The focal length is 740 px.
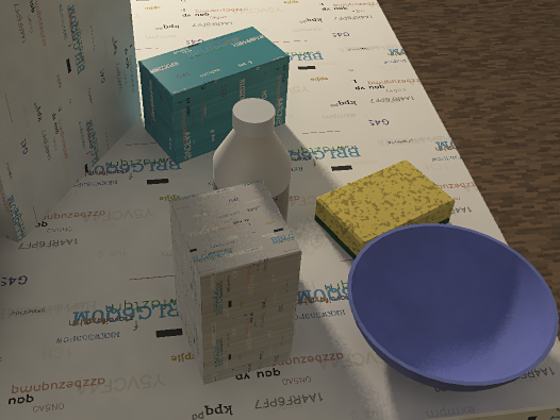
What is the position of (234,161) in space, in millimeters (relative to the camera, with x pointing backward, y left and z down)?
(-530, 32, -35)

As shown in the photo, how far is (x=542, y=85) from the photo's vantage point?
2.38 m

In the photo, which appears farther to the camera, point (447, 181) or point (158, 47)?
point (158, 47)

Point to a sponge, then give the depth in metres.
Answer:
[381,205], 0.637 metres

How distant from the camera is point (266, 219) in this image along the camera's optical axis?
1.594 ft

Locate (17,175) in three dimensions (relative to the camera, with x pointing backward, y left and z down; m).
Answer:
(-0.588, 0.211, -0.027)

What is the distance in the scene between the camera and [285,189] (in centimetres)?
55.4

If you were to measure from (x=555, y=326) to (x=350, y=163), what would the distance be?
0.27 m

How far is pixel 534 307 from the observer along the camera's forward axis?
21.83 inches

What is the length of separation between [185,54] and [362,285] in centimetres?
28.6

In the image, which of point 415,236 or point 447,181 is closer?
point 415,236

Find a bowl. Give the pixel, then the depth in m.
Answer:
(451,306), 0.590 m

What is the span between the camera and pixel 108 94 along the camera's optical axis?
680 mm

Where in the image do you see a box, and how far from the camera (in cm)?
(234,279), 46.1 cm

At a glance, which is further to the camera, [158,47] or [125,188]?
[158,47]

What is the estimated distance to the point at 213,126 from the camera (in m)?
0.70

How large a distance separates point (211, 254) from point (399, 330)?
0.18m

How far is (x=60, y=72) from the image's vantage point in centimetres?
60.0

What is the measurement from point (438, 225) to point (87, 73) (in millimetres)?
324

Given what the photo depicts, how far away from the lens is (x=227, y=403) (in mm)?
519
